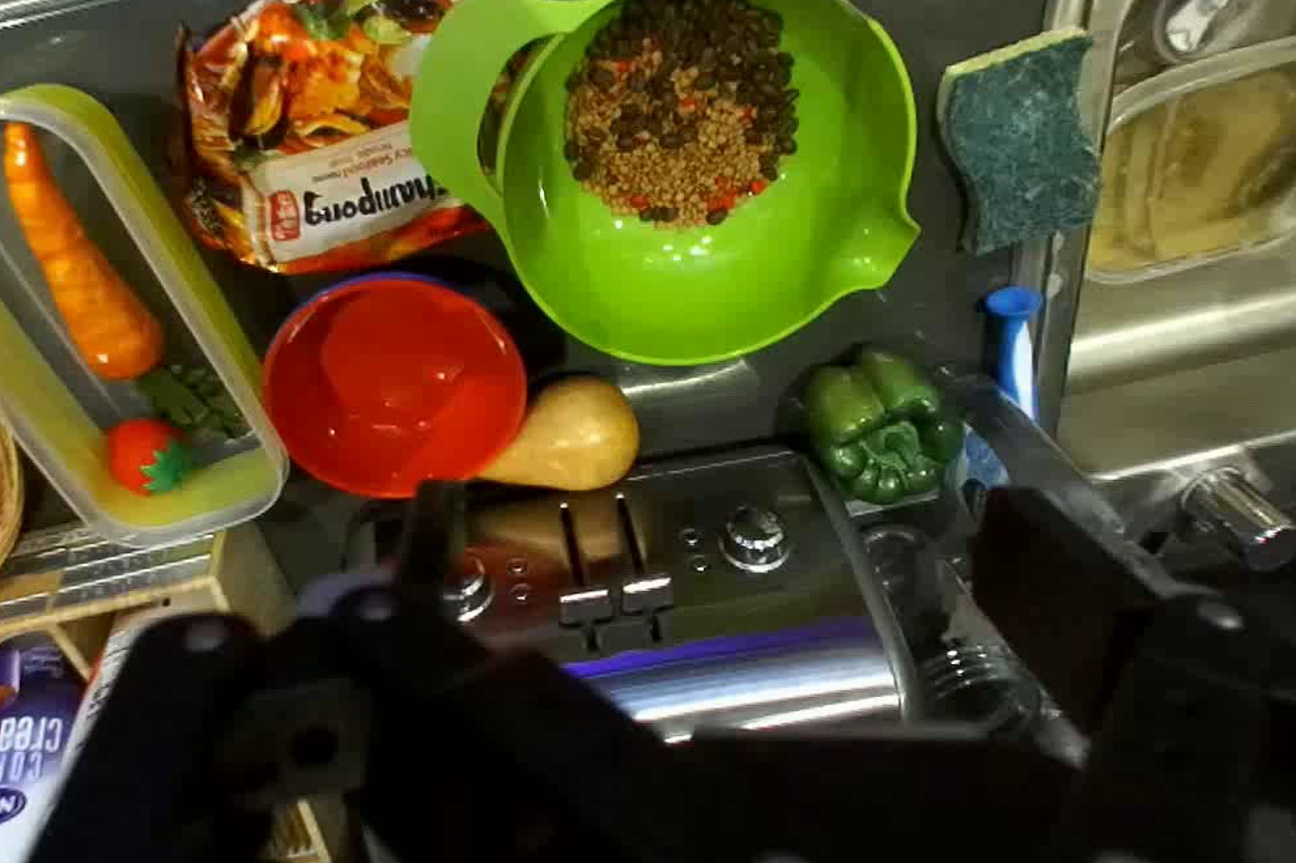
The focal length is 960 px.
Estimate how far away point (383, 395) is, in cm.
55.4
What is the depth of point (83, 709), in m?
0.504
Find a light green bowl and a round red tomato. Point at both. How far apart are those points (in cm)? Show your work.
Light green bowl: pixel (679, 298), depth ≈ 51.1 cm
Round red tomato: pixel (137, 453), depth ≈ 52.2 cm
Difference in the image plane ≈ 30.5 cm
Depth difference = 52.2 - 51.1 = 1.1 cm
Total distance = √(difference in the image plane² + depth difference²) = √(30.5² + 1.1²) = 30.5 cm
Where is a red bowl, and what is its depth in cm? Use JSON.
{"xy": [391, 373], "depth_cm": 54.8}
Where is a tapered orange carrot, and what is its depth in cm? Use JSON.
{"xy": [84, 273], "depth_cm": 46.3}
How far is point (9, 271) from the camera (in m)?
0.487
